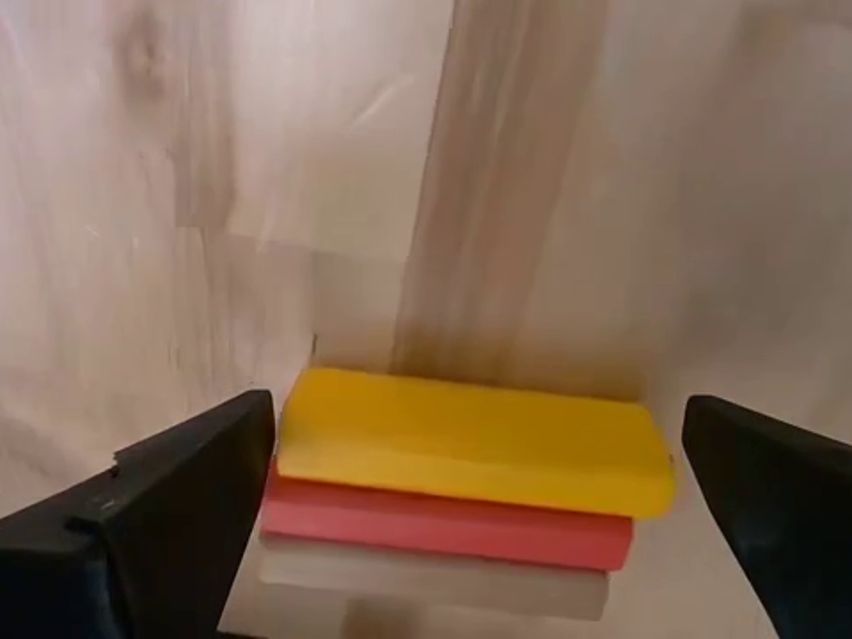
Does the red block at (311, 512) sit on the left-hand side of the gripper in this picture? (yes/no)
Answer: yes
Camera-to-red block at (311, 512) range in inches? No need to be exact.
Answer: 4
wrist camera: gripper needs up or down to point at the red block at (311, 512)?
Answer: down
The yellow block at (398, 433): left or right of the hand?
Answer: left
